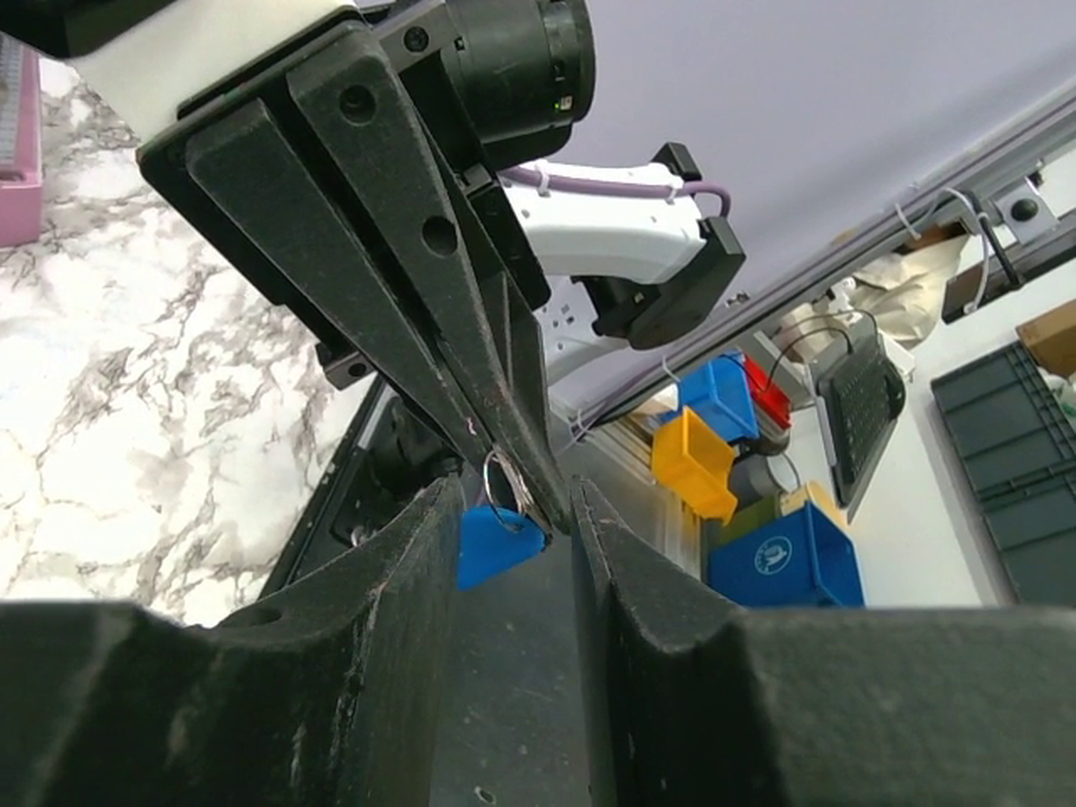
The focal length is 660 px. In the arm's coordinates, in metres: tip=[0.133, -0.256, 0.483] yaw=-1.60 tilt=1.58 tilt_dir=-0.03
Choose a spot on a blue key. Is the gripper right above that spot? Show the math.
Blue key: pixel (491, 547)
Spot straight below the gripper: (489, 510)
Error right in the picture ≈ 0.006 m
Error up in the picture ≈ -0.005 m
Picture right, in the arm's axes = (cos(yaw), sin(yaw)) = (cos(-1.60), sin(-1.60)) = (-0.029, -1.000)
Picture up, in the arm's axes = (-sin(yaw), cos(yaw)) = (1.000, -0.029)
Move = error right · picture right + error up · picture up = 0.006 · (-0.029, -1.000) + (-0.005) · (1.000, -0.029) = (-0.005, -0.006) m
Goal = tip + move = (0.133, -0.256) + (-0.005, -0.006) = (0.128, -0.262) m
Distance to move = √((-0.005)² + (-0.006)²) = 0.008 m
Lined up (within 0.02 m)? 0.008 < 0.02, so yes
